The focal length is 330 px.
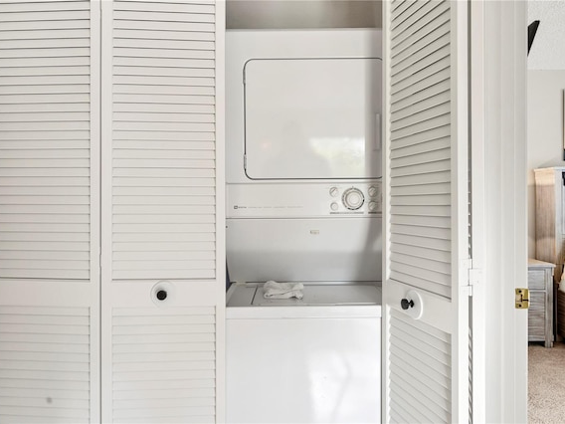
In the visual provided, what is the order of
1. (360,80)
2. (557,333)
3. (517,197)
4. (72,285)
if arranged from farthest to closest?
(557,333)
(360,80)
(72,285)
(517,197)

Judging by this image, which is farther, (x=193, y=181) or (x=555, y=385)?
(x=555, y=385)

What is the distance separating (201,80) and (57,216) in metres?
0.81

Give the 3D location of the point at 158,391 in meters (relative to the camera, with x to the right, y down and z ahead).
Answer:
(-0.51, 0.73, 1.35)

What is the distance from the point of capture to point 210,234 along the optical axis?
4.44 ft

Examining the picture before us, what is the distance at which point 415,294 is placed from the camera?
1192 millimetres

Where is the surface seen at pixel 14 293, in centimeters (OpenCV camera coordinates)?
(-109, 33, 136)

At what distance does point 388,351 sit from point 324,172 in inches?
33.1

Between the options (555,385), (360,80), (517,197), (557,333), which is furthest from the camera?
(557,333)

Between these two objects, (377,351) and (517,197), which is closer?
(517,197)

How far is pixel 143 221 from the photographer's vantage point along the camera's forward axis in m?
1.35

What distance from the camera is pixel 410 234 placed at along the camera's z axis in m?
1.23

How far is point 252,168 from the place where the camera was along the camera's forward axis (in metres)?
1.60

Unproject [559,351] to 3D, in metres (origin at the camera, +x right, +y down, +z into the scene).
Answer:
(2.08, 1.05, 2.44)

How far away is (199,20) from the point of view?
134 centimetres

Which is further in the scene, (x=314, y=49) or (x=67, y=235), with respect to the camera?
(x=314, y=49)

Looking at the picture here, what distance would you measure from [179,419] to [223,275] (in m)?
0.62

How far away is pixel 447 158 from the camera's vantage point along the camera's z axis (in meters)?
1.07

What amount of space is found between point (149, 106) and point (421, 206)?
1.13 m

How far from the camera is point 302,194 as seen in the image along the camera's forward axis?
1.60 m

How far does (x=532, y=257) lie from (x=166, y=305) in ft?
9.16

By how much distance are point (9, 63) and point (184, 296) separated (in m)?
1.19

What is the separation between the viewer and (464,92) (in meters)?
1.01
